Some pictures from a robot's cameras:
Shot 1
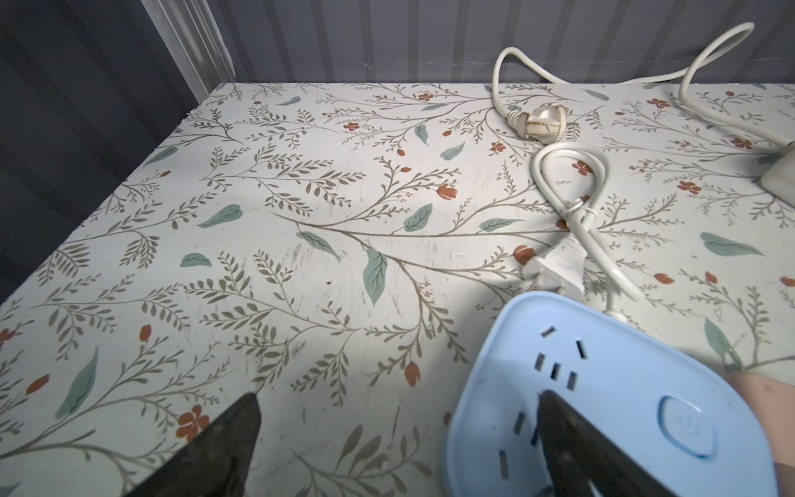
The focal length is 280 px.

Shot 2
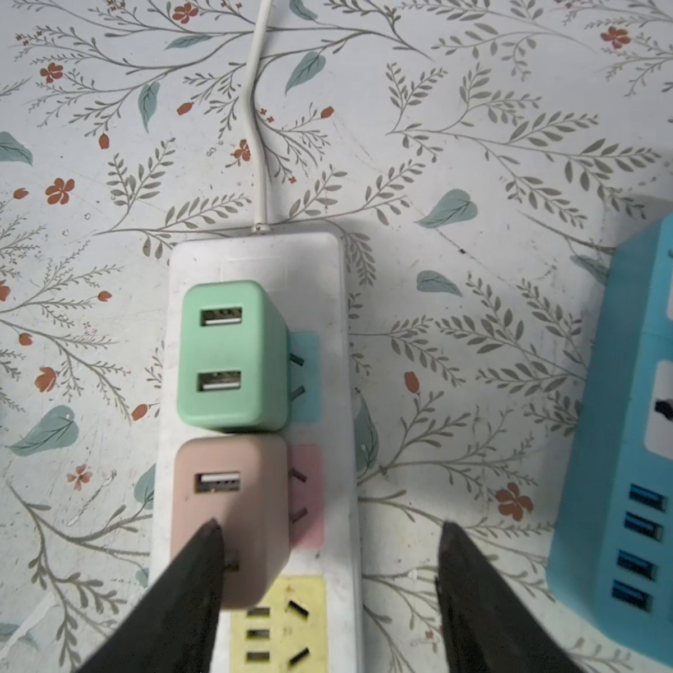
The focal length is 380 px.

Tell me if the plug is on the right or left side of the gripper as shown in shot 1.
right
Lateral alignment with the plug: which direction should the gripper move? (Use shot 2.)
left
